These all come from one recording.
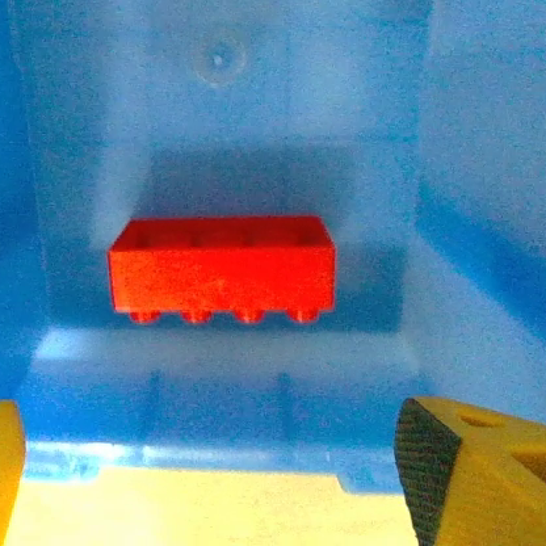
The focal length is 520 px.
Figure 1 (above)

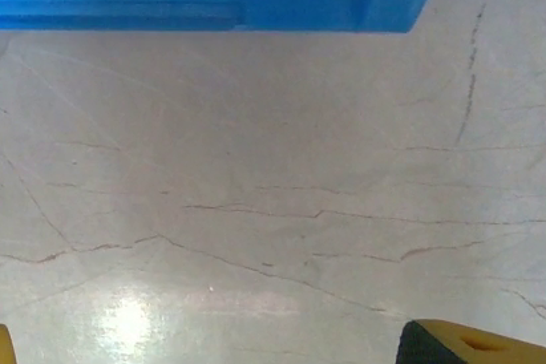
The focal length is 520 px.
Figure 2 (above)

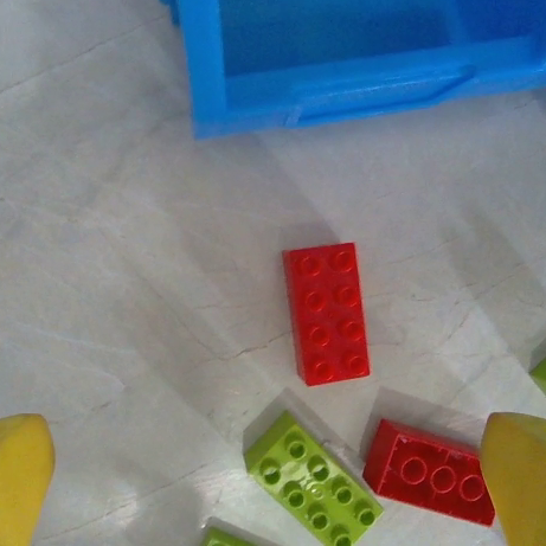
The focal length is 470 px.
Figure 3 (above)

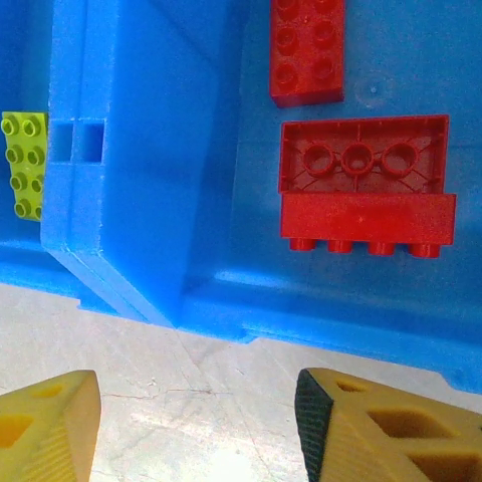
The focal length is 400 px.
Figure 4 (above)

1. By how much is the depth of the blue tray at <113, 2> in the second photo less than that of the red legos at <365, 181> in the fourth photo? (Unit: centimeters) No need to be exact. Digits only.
4
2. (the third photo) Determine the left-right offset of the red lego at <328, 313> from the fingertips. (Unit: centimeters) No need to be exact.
right by 3
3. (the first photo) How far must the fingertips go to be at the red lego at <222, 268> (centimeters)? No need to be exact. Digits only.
6
